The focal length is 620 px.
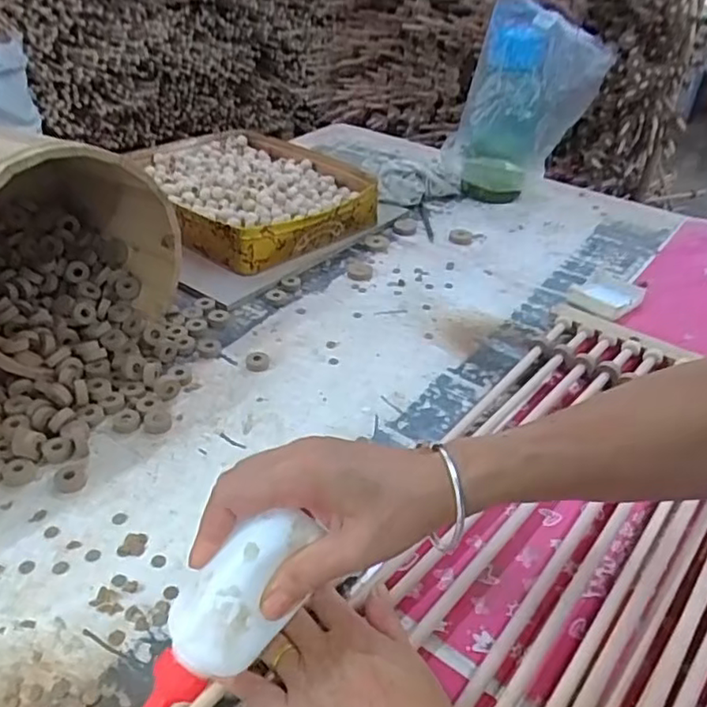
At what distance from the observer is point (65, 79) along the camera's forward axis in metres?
2.201

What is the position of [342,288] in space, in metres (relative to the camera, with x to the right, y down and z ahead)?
(-0.015, -0.084, 0.818)

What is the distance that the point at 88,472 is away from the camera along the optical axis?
1.770ft

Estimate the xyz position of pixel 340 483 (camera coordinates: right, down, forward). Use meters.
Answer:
(-0.007, 0.070, 0.334)

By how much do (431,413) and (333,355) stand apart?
0.444 feet

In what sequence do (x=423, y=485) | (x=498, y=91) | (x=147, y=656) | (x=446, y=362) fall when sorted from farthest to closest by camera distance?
1. (x=498, y=91)
2. (x=446, y=362)
3. (x=147, y=656)
4. (x=423, y=485)

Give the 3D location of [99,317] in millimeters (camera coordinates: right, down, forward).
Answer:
(-282, -39, 687)

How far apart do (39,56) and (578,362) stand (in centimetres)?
215.9

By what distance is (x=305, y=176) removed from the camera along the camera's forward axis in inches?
38.74

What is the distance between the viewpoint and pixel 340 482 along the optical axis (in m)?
0.334

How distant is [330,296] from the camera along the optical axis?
79.9cm

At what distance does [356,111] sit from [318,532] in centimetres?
157.1

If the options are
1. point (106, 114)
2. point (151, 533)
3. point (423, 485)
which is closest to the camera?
point (423, 485)

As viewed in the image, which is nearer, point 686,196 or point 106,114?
point 686,196

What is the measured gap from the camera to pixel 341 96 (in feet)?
5.664

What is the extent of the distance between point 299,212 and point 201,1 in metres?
2.133

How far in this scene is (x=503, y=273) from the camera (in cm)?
85.8

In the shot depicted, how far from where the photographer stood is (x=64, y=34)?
214.6 centimetres

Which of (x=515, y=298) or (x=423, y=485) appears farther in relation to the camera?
(x=515, y=298)

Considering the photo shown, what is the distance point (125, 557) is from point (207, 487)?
9.3cm

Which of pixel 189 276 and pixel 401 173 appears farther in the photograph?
pixel 401 173

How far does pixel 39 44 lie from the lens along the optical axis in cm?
206.8

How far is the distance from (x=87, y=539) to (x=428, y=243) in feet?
2.051
